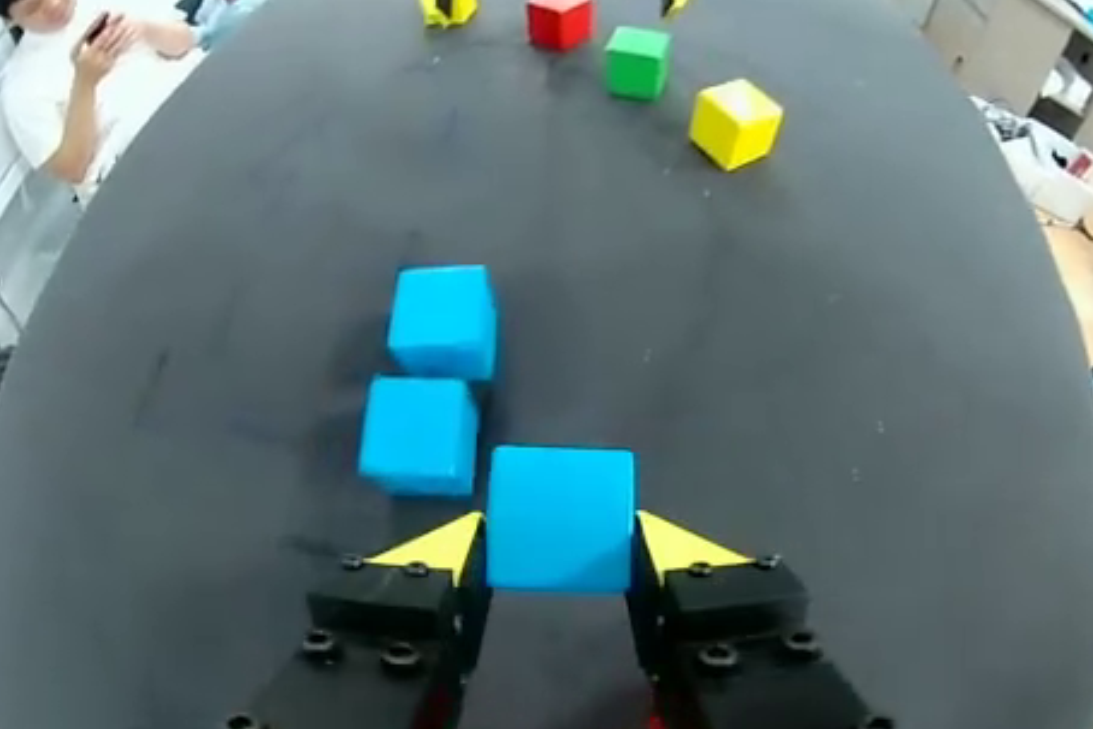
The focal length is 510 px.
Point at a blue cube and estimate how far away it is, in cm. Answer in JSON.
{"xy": [559, 504], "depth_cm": 9.9}
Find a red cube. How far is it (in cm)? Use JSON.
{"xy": [559, 15], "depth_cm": 26.4}
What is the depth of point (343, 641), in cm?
6.3
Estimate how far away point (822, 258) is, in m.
0.205
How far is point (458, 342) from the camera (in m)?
0.157
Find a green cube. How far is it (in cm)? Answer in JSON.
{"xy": [639, 51], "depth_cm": 23.6}
